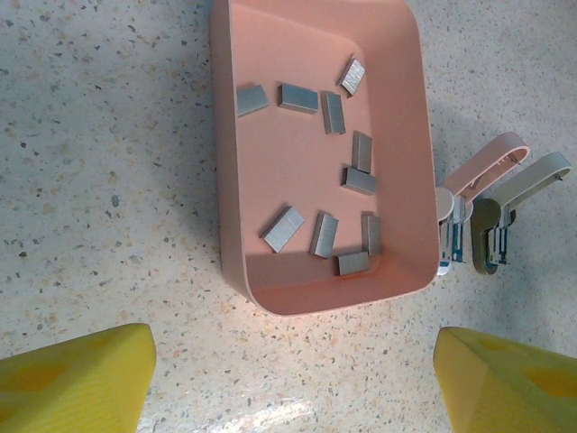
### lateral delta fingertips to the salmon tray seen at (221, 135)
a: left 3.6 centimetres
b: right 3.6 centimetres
a

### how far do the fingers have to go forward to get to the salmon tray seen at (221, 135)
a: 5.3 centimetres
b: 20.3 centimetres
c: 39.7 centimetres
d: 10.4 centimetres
d

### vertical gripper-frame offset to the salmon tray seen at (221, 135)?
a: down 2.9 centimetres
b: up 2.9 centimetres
b

